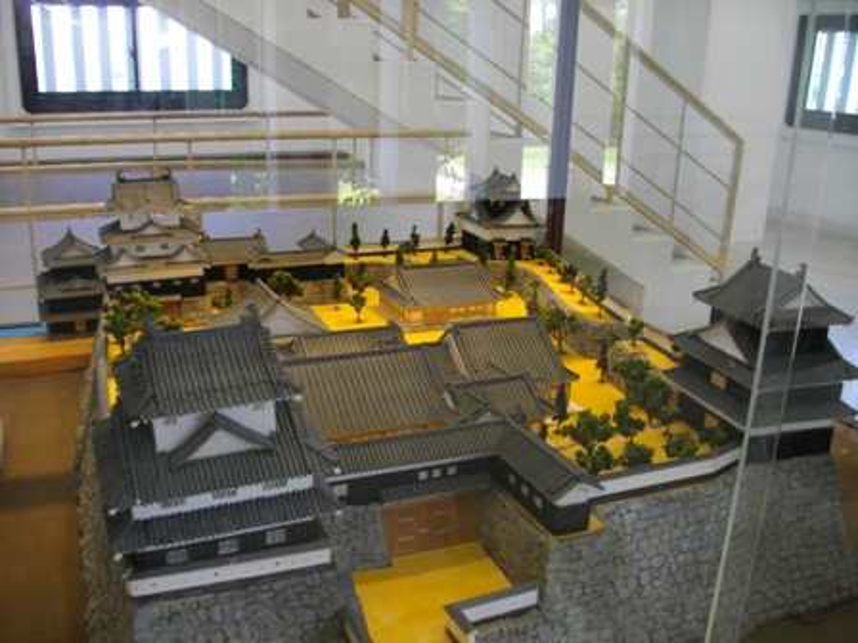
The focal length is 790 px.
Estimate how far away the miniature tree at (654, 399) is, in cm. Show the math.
Edge pixels: (634, 382), (663, 413)
Real span ≈ 7.3 cm
Span in the image = sqrt((663 - 634)^2 + (413 - 382)^2) = 42 px
Distance = focal length * real span / span in the image = 790 * 7.3 / 42 = 137.3 cm
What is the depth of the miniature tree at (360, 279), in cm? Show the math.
Edge pixels: (359, 262), (359, 293)
Real span ≈ 9.1 cm
Span in the image = 293 - 262 = 31 px
Distance = focal length * real span / span in the image = 790 * 9.1 / 31 = 231.9 cm
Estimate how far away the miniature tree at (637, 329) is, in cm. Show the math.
Edge pixels: (639, 319), (631, 345)
Real span ≈ 5.8 cm
Span in the image = sqrt((639 - 631)^2 + (345 - 319)^2) = 27 px
Distance = focal length * real span / span in the image = 790 * 5.8 / 27 = 169.7 cm
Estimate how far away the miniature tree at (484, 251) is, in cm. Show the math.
Edge pixels: (483, 240), (483, 266)
Real span ≈ 7.9 cm
Span in the image = 266 - 240 = 26 px
Distance = focal length * real span / span in the image = 790 * 7.9 / 26 = 240.0 cm
